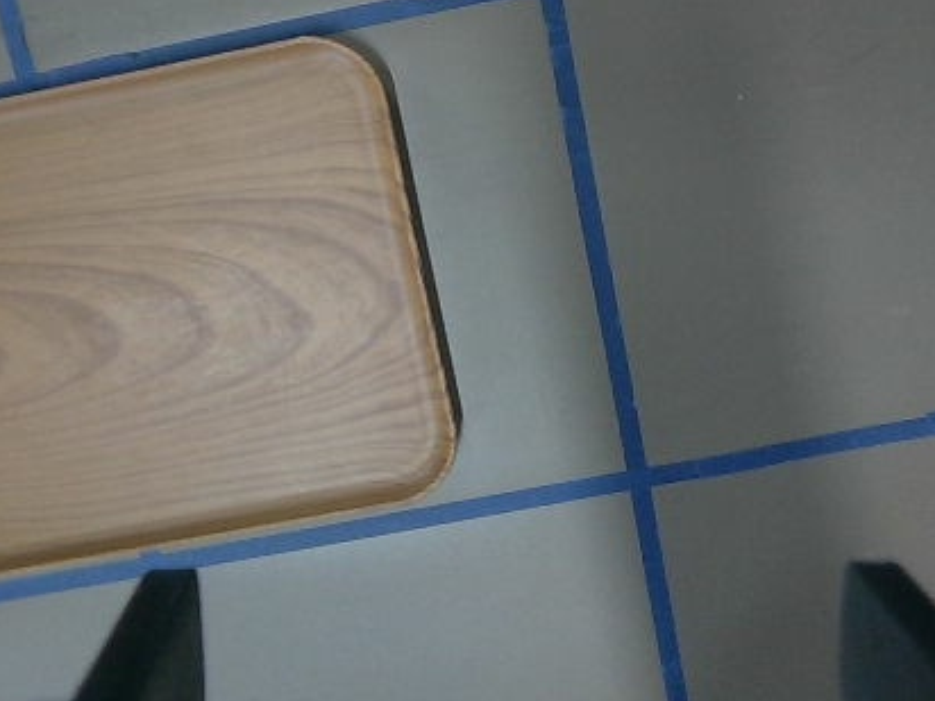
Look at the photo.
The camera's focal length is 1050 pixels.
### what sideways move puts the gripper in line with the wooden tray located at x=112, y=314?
6.5 in left

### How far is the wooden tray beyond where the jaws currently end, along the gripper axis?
13.3 in

